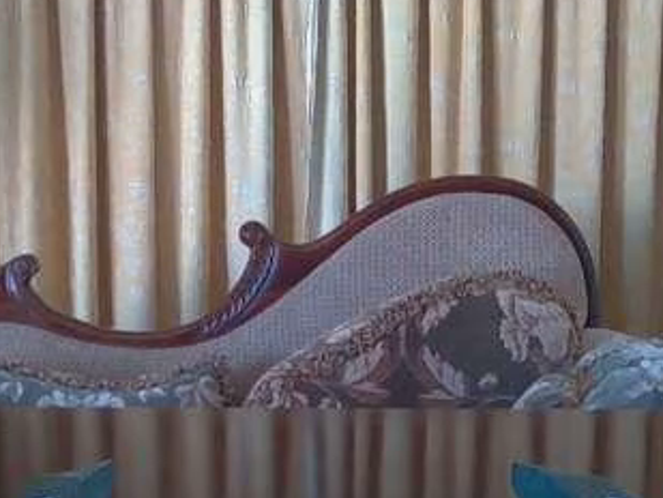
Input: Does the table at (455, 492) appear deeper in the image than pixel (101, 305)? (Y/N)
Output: N
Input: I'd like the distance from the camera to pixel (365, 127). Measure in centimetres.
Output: Around 253.9 cm
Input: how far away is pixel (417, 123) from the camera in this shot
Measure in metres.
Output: Around 2.570 m
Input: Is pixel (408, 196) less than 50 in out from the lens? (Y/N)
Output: N
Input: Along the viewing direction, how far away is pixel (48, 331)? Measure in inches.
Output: Around 76.9 in
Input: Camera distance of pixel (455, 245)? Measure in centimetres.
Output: Around 194.4 cm
